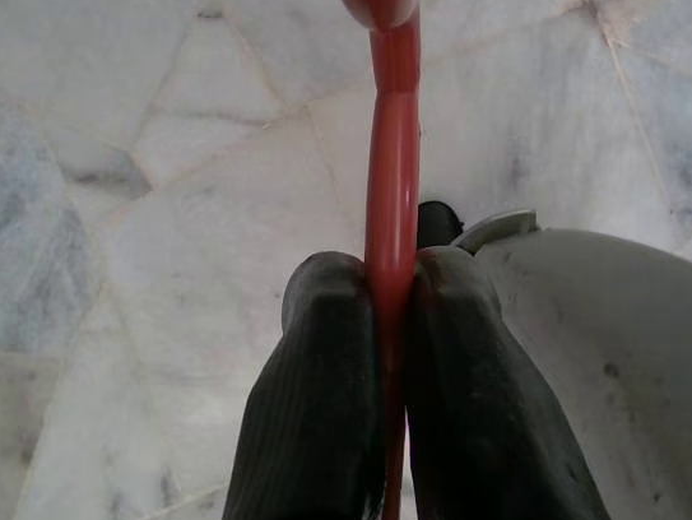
How far does the camera sit from the surface at (330, 116)? 61.8cm
Give me the depth of the surface at (585, 185). 60.7cm
Now find how far the surface at (288, 13) is from the surface at (330, 116). 13.5cm
The surface at (423, 311) is less than 10cm from camera, true? Yes
Work out how far the surface at (50, 289) is from the camera's viewpoint. 66.7cm
For this image, determine the depth of the surface at (441, 354). 6.7cm
